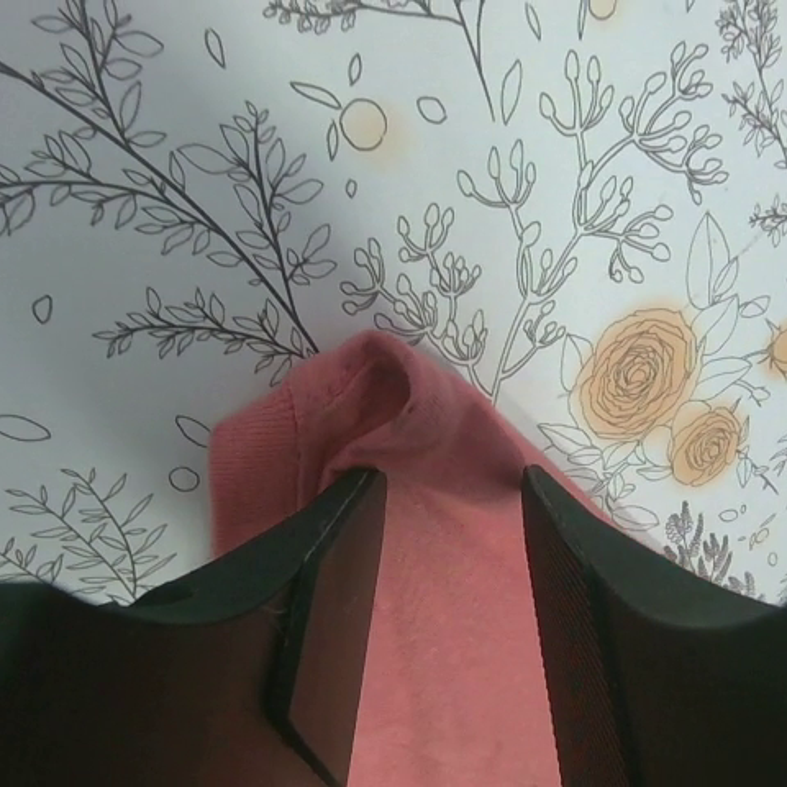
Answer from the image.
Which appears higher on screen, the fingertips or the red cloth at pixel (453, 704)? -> In the picture, the fingertips appear higher than the red cloth at pixel (453, 704).
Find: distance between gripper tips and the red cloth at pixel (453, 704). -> Distance is 8.4 cm.
